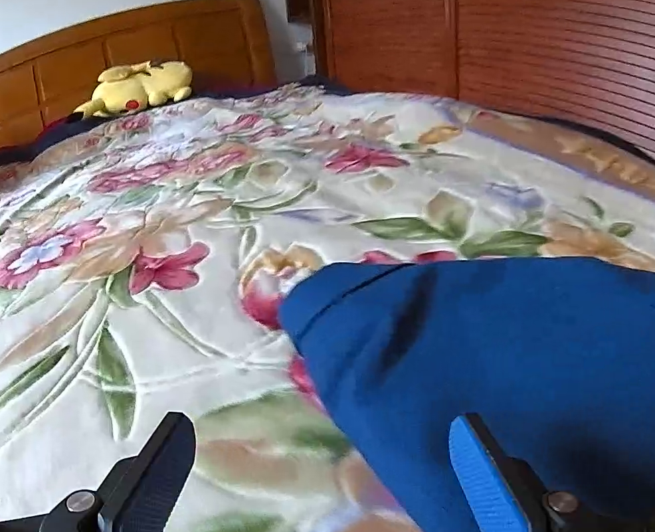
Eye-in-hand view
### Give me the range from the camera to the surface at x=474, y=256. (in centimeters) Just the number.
38.4

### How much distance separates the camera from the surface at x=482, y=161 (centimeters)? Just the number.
63.3

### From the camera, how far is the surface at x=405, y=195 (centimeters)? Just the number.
52.4

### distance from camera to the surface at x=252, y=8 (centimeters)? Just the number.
161.1

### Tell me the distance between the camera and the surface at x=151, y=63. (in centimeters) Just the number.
139.2

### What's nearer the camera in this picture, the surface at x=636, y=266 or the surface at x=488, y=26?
surface at x=636, y=266

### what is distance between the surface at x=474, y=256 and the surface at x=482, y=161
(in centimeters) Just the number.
32.0

